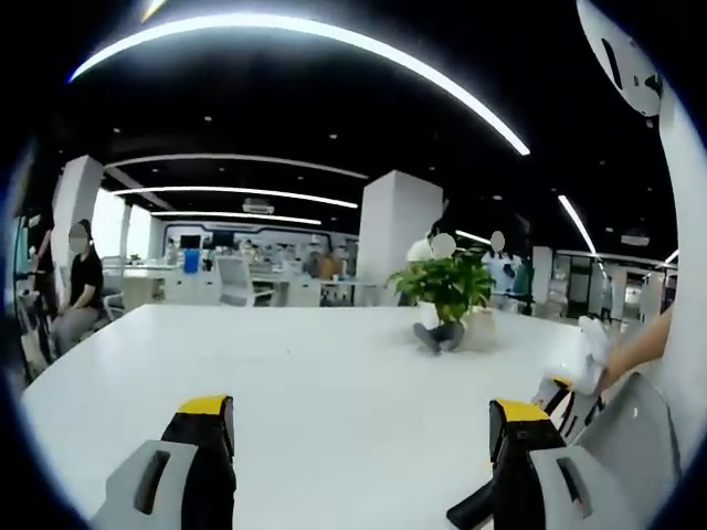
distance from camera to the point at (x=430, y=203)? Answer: 332cm
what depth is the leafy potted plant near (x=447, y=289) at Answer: 71cm
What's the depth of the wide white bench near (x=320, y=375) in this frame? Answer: 47cm
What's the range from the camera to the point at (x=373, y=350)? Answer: 65cm
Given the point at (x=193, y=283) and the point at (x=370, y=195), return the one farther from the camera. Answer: the point at (x=370, y=195)
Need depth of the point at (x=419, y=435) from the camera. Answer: 29cm
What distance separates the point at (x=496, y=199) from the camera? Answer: 348cm
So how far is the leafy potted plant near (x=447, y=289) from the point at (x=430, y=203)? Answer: 298cm
